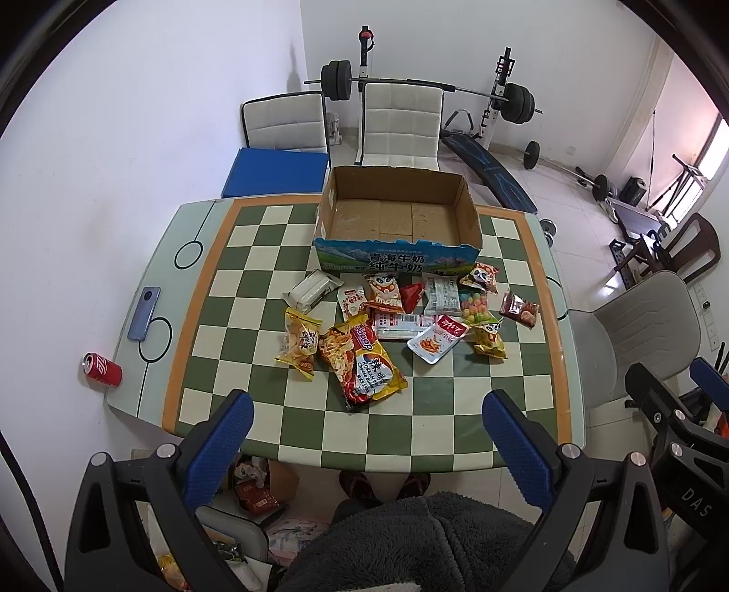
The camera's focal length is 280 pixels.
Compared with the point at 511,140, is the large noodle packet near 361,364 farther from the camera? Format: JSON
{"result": false}

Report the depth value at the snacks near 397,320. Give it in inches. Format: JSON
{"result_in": 21.5}

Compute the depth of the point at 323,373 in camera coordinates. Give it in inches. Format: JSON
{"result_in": 19.8}

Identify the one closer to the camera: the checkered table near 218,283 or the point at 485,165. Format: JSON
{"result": "checkered table near 218,283"}

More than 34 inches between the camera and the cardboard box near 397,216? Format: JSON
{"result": false}

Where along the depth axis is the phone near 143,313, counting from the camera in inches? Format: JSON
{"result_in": 21.7}

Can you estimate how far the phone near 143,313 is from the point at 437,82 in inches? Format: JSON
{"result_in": 90.1}

